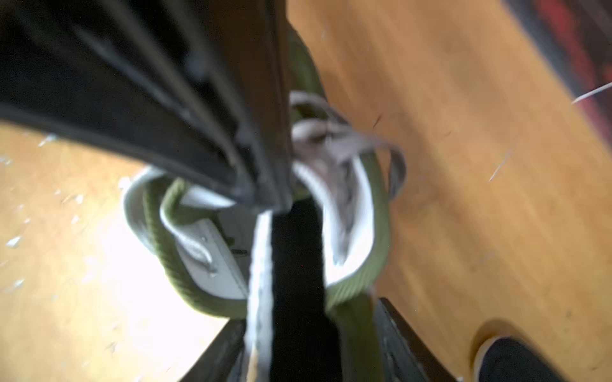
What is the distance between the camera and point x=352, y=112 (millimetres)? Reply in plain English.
By my estimate, point x=352, y=112 is 217 mm from the camera.
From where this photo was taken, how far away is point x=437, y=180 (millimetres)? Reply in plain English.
Relative to the camera, point x=437, y=180 sits at a depth of 216 mm.
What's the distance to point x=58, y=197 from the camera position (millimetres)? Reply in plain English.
The camera is separated from point x=58, y=197 by 168 mm.
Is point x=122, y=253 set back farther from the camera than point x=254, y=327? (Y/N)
Y.
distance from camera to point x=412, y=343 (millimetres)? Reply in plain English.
The range from the camera to point x=412, y=343 is 68 mm.
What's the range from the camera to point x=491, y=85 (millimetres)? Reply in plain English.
Point x=491, y=85 appears at a camera distance of 252 mm.
